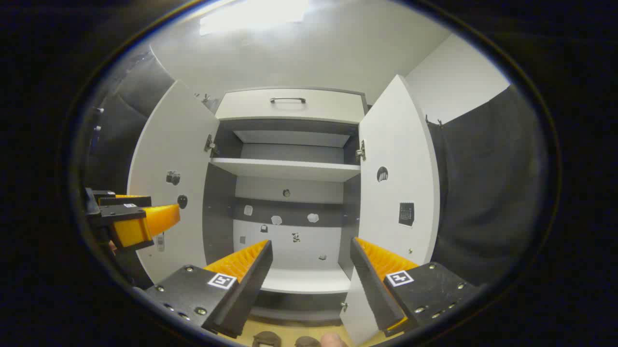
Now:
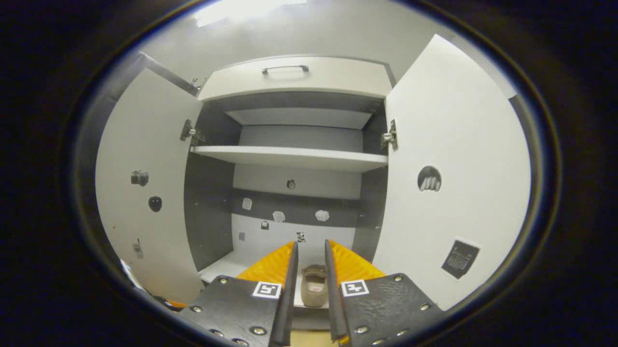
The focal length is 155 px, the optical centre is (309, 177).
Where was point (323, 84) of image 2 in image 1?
[315, 115]
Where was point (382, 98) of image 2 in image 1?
[357, 124]
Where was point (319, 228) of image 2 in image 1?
[311, 229]
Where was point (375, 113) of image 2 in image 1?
[352, 135]
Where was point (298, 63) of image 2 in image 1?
[297, 95]
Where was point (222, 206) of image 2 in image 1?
[226, 212]
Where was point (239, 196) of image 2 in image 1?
[241, 204]
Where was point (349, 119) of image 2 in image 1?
[333, 140]
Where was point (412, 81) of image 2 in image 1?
[375, 113]
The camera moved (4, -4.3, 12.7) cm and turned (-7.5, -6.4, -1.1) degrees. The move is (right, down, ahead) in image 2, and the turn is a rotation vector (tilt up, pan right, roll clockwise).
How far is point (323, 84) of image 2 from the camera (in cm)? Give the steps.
In image 1: (315, 115)
Lens distortion: too large to triangulate
Depth by eye ≈ 28.2 cm
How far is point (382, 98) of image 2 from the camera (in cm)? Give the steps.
In image 1: (357, 124)
Lens distortion: too large to triangulate
Depth by eye ≈ 27.8 cm
